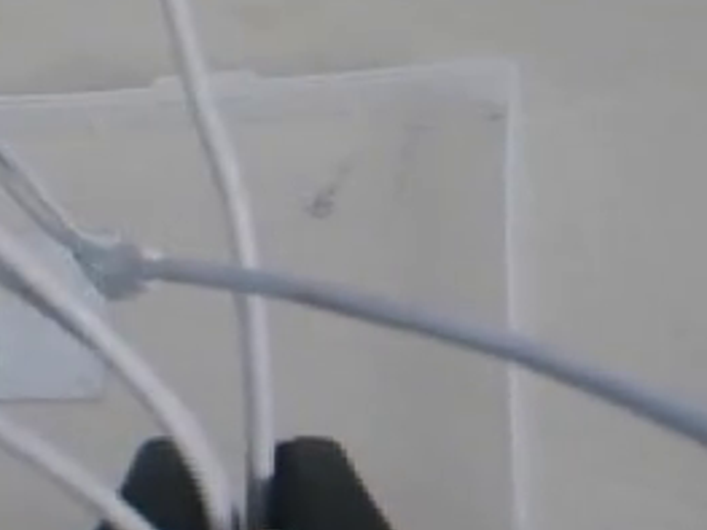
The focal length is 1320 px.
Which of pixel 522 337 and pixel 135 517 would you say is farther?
pixel 522 337

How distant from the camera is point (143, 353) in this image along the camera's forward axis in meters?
0.236

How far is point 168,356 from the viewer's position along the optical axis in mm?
236

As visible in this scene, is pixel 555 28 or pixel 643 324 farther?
pixel 555 28

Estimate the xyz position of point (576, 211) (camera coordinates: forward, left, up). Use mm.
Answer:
(232, -38, 9)

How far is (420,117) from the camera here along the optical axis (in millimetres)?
242

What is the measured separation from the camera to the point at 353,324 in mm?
231

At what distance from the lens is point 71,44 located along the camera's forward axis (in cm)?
26.6

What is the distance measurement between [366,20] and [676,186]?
66mm

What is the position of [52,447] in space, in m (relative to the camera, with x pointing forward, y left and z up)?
(0.231, 0.053, -0.032)

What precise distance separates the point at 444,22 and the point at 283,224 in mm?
50

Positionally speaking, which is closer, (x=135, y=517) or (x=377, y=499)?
(x=135, y=517)

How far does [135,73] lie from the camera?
0.851 ft

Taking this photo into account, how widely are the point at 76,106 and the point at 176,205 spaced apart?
0.033m

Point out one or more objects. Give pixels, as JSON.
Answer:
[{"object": "cable", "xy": [458, 337]}]

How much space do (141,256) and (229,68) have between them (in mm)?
42

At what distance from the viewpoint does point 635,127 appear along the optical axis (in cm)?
23.5

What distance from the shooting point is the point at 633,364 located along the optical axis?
0.221 metres
